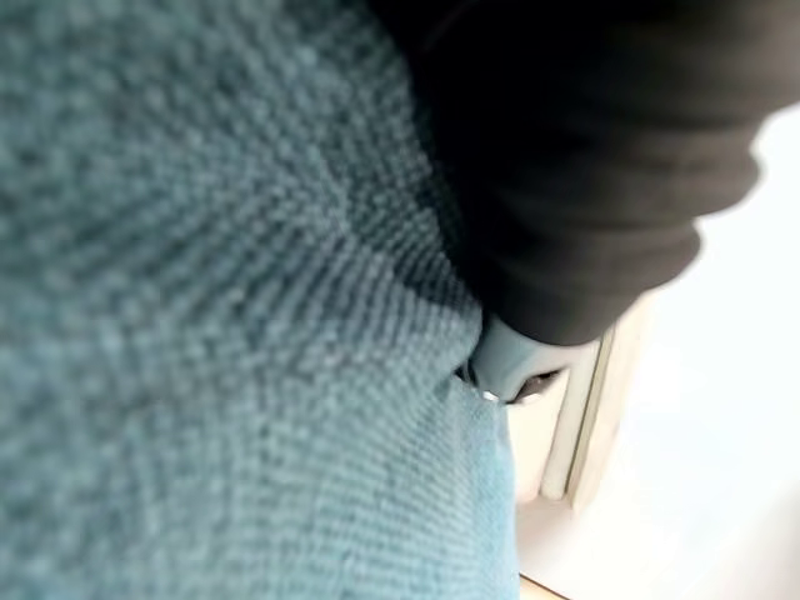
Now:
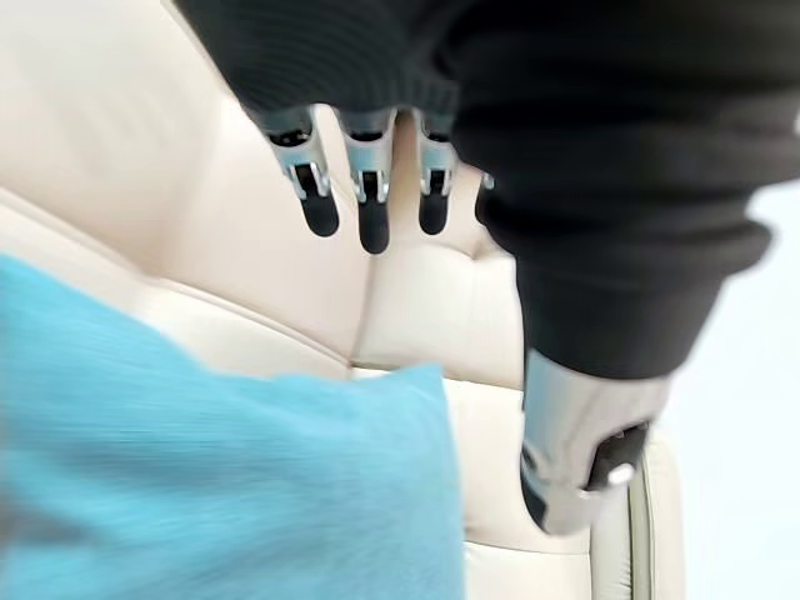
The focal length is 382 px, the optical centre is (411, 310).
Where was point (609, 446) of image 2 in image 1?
on the gripper
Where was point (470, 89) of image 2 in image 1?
on the gripper
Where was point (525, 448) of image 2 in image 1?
on the gripper
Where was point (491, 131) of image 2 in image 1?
on the gripper
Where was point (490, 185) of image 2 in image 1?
on the gripper
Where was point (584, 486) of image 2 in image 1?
on the gripper
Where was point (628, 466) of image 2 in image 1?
on the gripper
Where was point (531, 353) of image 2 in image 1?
on the gripper
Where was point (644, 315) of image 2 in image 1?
on the gripper
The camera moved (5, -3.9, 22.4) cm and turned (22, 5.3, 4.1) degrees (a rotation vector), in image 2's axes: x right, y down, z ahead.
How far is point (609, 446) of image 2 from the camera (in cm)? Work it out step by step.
Match in image 1: it moves with the camera, so can't triangulate
Depth by eye ≈ 7.2 cm
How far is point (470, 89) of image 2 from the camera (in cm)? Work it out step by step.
Match in image 1: it moves with the camera, so can't triangulate
Depth by eye ≈ 6.0 cm
